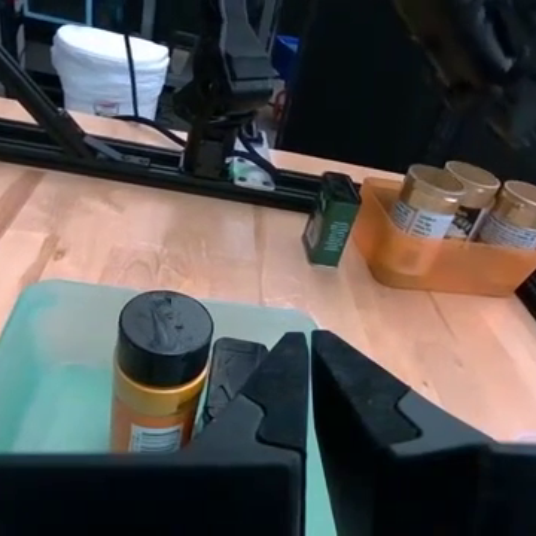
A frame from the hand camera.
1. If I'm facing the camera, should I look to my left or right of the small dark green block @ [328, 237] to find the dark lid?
Right
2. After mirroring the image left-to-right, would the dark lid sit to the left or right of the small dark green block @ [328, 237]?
Right
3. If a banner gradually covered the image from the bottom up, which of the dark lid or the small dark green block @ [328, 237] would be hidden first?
The dark lid
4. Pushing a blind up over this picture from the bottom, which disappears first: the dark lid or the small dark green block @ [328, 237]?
The dark lid
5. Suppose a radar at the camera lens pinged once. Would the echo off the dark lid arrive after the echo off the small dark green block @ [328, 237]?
No
